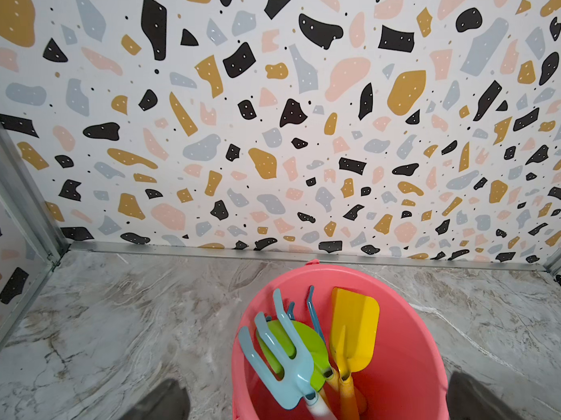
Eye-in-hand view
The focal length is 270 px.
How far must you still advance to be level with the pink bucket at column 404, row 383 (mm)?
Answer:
I'd say 146 mm.
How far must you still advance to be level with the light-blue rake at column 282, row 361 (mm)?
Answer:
I'd say 125 mm.
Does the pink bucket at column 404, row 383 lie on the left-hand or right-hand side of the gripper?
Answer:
Should be right.
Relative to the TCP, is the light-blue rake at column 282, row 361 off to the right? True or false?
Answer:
false
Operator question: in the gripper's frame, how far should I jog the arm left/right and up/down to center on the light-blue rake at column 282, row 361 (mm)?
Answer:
Shift 35 mm to the left and 136 mm down.
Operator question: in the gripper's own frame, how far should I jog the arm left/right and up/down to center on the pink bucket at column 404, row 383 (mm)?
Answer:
The alignment correction needed for the pink bucket at column 404, row 383 in the gripper frame is 100 mm to the right and 196 mm down.
